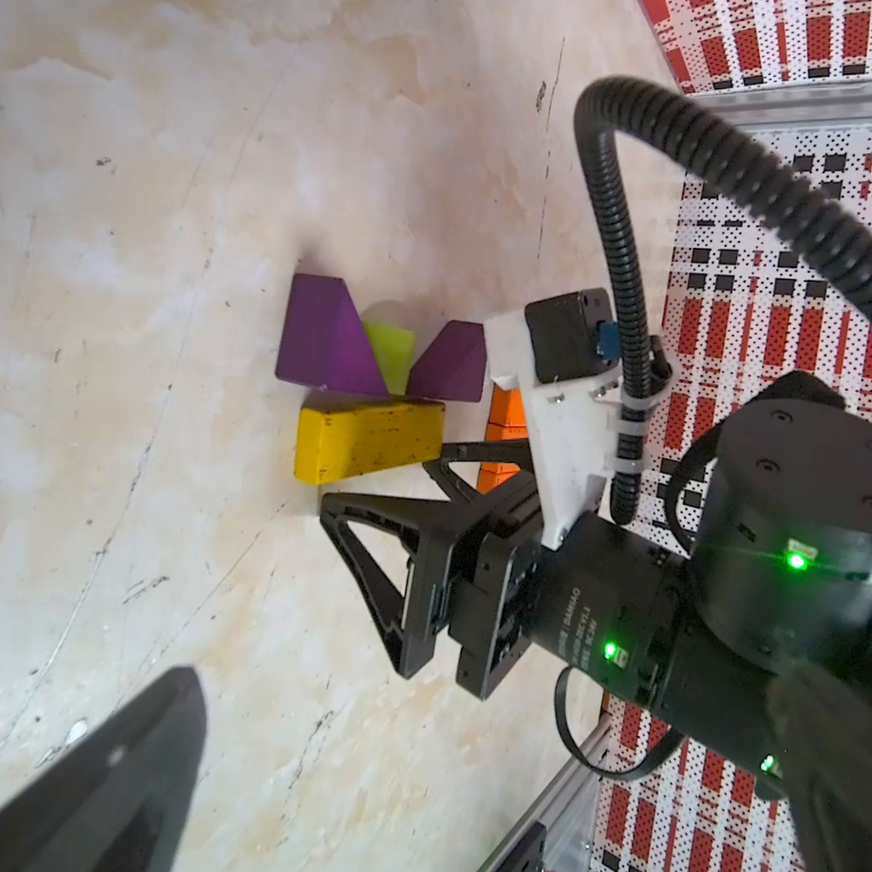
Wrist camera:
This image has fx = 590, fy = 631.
my fingertips and the small purple block at (325, 359): how far apart?
A: 7.6 centimeters
B: 15.8 centimeters
Answer:
B
